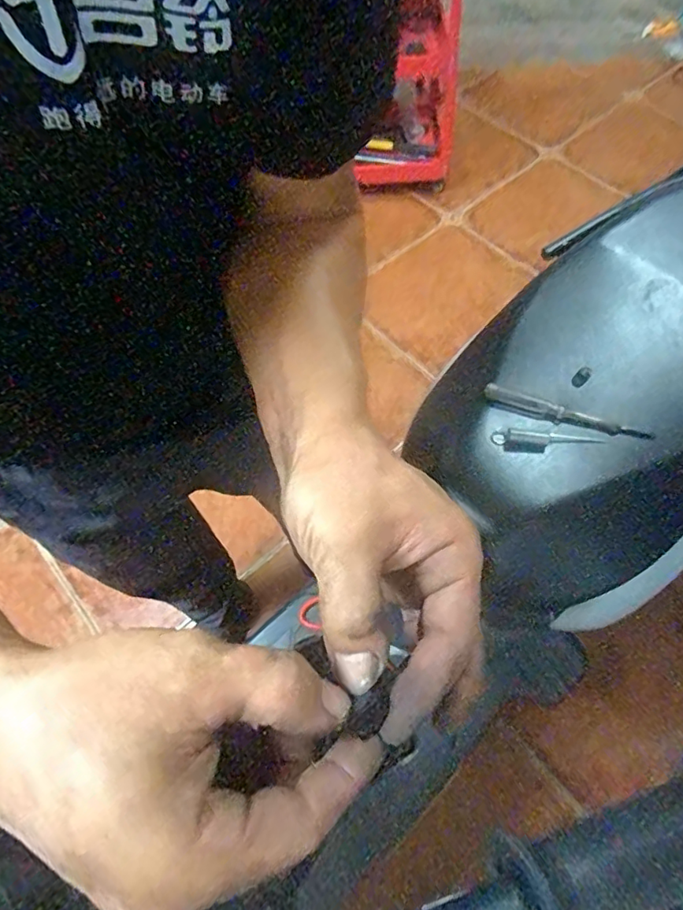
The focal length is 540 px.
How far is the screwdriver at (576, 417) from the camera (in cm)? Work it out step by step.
Opposite edges: (485, 386), (653, 439)
Actual size across the line of sight ≈ 18.0 cm
Size in the image = √((653 − 485)² + (439 − 386)²) = 176 px
Depth = focal length × actual size / size in the image = 540 × 18.0 / 176 = 55.2 cm
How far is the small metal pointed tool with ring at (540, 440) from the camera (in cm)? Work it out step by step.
Opposite edges: (493, 432), (602, 443)
Actual size across the line of sight ≈ 11.1 cm
Size in the image = √((602 − 493)² + (443 − 432)²) = 110 px
Depth = focal length × actual size / size in the image = 540 × 11.1 / 110 = 54.5 cm
